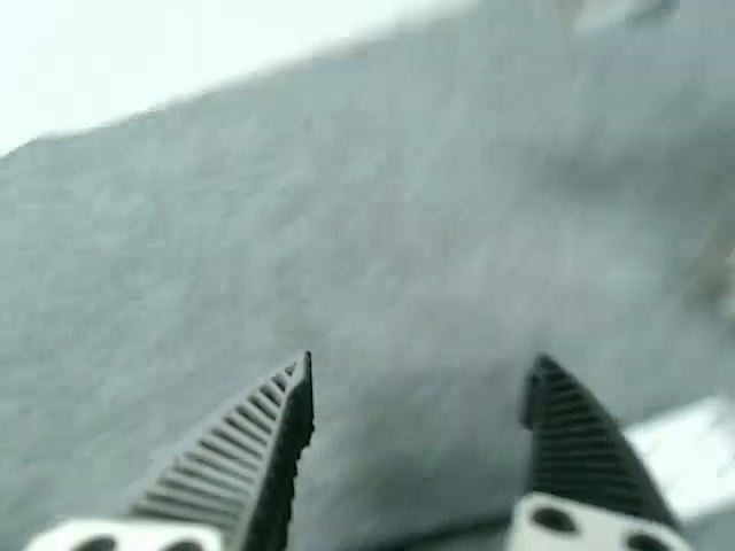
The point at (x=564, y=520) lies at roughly 7.3cm from the camera.
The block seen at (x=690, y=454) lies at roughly 19.3cm from the camera.
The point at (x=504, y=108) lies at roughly 33.7cm from the camera.
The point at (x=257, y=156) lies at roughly 35.0cm from the camera.
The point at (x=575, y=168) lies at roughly 29.5cm from the camera.
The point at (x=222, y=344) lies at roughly 25.7cm from the camera.
